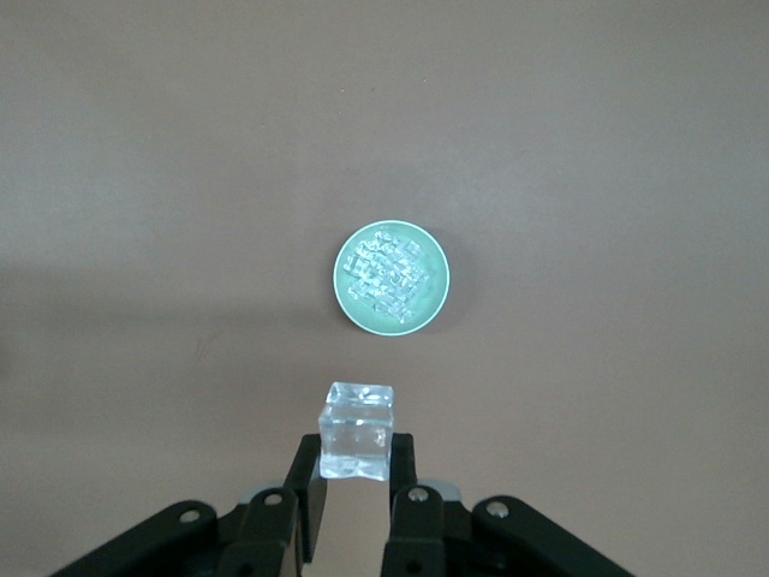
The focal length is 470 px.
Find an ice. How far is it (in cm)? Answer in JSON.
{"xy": [356, 421], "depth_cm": 15.3}
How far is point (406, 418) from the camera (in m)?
0.611
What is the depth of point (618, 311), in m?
0.592
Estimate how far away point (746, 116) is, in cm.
56.4
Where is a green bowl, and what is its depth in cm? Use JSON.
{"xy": [428, 301], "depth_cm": 56.2}
